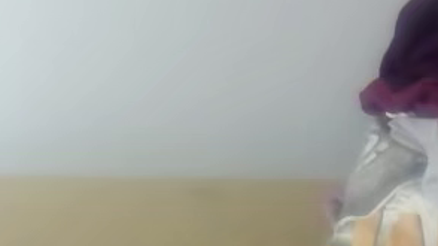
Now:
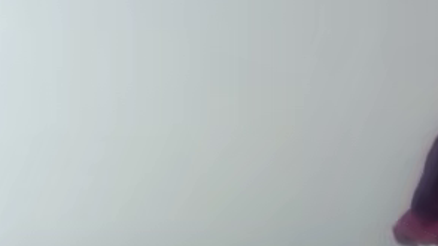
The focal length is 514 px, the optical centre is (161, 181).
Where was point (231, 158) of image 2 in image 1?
[194, 26]
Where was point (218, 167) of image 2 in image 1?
[180, 34]
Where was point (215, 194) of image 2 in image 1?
[175, 62]
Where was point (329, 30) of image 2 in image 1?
out of view
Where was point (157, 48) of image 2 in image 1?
out of view
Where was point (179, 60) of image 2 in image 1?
out of view
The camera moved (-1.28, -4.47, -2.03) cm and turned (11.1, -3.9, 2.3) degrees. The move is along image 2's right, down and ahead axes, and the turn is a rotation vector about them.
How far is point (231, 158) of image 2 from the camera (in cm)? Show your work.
In image 1: (194, 26)
Lens distortion: too large to triangulate
Estimated depth ≈ 66.3 cm
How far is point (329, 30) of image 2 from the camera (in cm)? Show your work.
In image 1: out of view, so can't triangulate
Estimated depth ≈ 60.6 cm
